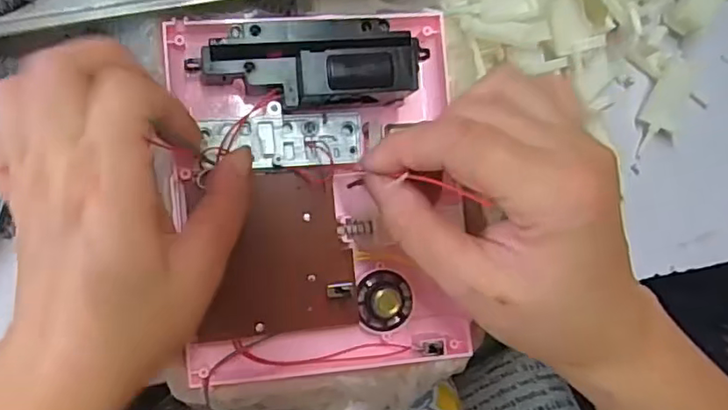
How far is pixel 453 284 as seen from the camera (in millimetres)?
221

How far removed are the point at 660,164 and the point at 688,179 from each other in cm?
2.0

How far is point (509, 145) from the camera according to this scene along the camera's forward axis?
0.20 metres

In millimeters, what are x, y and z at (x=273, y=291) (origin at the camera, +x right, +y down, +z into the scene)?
(-42, 40, 263)

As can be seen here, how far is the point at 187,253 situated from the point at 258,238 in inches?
2.00

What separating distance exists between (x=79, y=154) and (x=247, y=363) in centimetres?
12.4

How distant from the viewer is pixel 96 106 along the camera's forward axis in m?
0.20

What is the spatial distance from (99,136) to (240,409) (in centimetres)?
13.9

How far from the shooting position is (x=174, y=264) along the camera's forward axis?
0.21 metres

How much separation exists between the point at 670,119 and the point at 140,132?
301mm

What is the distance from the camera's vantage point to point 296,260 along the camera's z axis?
0.27 meters

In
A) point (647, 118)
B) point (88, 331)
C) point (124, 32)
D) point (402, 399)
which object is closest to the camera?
point (88, 331)

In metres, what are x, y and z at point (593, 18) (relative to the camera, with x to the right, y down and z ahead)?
(0.125, -0.102, 0.329)

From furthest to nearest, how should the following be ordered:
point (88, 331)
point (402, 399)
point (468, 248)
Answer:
point (402, 399) → point (468, 248) → point (88, 331)

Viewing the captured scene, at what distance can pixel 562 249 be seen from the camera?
20.2 cm

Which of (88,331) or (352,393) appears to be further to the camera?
(352,393)

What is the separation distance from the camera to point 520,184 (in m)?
0.20

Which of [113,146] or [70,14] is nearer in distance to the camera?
[113,146]

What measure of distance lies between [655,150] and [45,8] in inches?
13.12

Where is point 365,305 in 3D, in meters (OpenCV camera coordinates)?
(0.000, 0.048, 0.276)

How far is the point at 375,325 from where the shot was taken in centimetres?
27.8

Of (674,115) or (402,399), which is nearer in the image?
(402,399)

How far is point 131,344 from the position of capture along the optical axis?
19.9 cm
